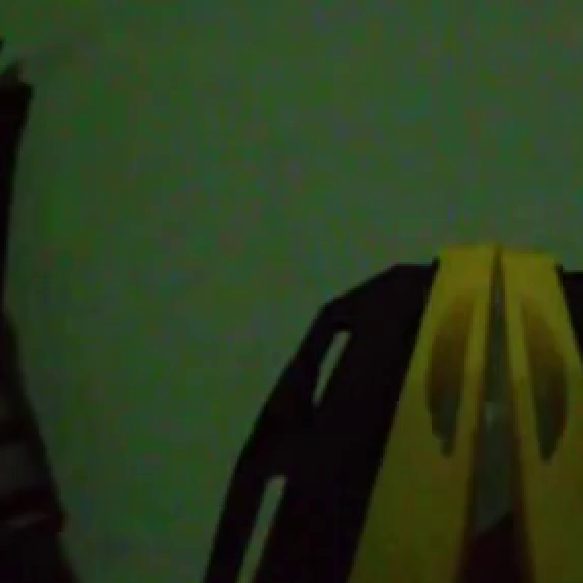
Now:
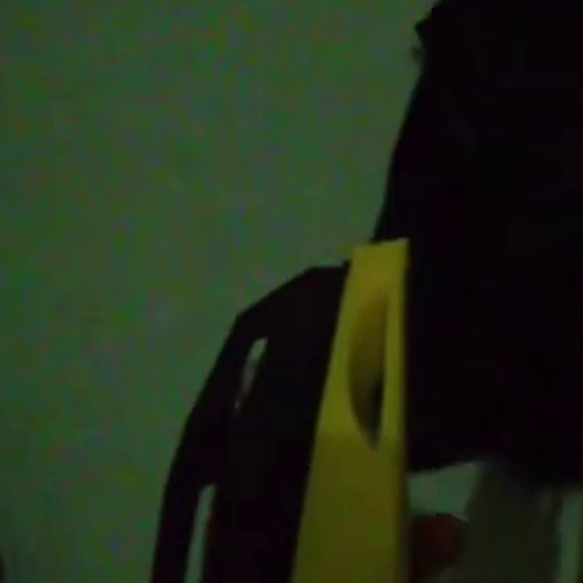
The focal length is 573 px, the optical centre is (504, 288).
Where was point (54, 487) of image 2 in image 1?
[117, 466]
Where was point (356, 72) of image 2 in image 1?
[465, 75]
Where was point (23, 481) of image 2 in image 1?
[94, 454]
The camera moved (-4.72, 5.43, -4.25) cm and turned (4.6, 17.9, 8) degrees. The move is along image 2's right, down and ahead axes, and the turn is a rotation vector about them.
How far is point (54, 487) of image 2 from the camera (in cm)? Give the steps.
Match in image 1: (117, 466)
Lens distortion: too large to triangulate
Depth ≈ 23.1 cm
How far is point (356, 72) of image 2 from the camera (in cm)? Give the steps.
Match in image 1: (465, 75)
Lens distortion: too large to triangulate
Depth ≈ 37.7 cm
